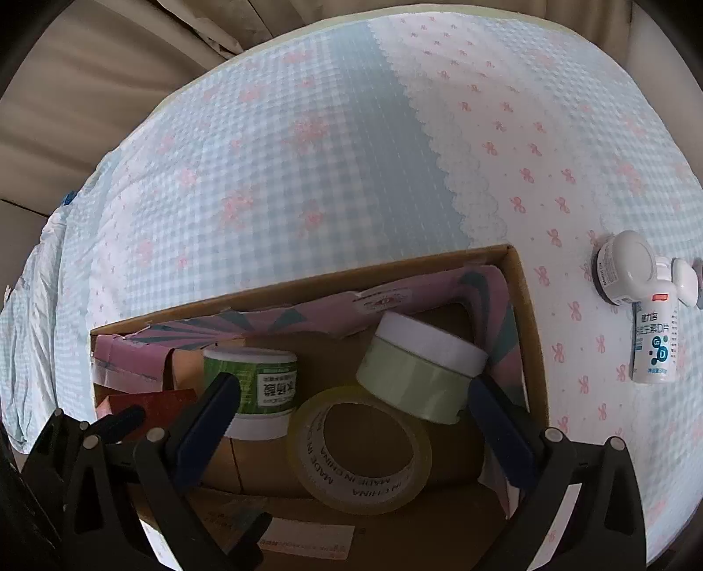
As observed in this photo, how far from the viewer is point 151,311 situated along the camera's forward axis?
246mm

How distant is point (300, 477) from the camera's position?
142 mm

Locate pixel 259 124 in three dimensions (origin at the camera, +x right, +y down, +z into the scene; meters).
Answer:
(-0.107, -0.188, 0.261)

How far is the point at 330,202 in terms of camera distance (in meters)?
0.214

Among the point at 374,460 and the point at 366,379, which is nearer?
the point at 366,379

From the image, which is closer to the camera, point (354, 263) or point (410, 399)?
point (410, 399)

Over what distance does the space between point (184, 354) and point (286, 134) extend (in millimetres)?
242

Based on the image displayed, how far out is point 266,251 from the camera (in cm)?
21.9

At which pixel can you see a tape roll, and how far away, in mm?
(360, 458), 165 mm

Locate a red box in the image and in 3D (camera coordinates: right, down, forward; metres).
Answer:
(149, 405), at (-0.161, 0.093, 0.155)

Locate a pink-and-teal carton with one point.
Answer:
(281,321)

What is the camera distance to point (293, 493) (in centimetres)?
17.0

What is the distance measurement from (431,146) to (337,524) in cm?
29.7

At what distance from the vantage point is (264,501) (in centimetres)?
16.3

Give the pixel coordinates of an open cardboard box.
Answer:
(308, 277)

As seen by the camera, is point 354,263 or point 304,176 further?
point 304,176

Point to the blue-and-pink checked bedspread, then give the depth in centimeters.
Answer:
(308,154), 23.1 centimeters

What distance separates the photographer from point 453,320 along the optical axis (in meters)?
0.169

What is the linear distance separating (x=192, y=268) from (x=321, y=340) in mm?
159

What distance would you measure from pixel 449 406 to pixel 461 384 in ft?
0.040

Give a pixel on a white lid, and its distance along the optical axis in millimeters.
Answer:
(262,426), 142 millimeters

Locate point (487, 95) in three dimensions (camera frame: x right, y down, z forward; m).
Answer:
(0.139, -0.198, 0.202)

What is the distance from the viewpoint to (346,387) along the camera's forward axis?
0.148 metres
